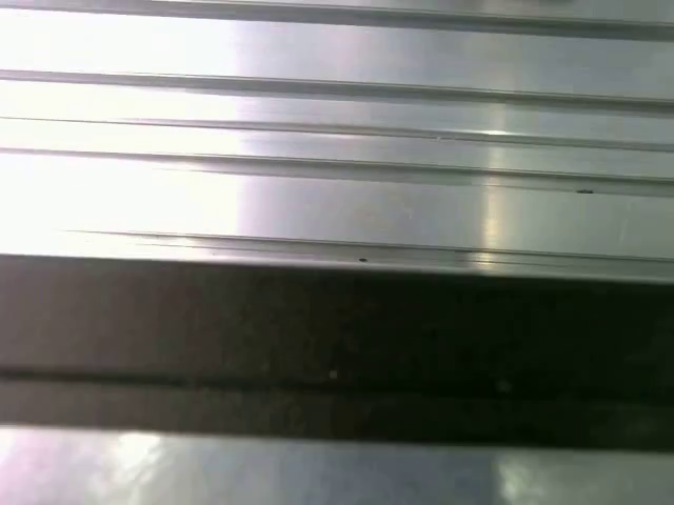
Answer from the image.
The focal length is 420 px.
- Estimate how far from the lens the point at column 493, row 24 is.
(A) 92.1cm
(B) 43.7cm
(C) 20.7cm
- C
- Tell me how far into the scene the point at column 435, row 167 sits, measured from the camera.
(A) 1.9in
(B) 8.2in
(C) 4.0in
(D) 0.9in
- B
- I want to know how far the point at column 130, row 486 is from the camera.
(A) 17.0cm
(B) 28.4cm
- A
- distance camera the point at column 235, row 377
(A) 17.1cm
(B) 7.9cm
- A
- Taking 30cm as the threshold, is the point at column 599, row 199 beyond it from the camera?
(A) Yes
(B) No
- B
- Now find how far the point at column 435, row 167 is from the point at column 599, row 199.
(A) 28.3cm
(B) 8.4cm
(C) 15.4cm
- B
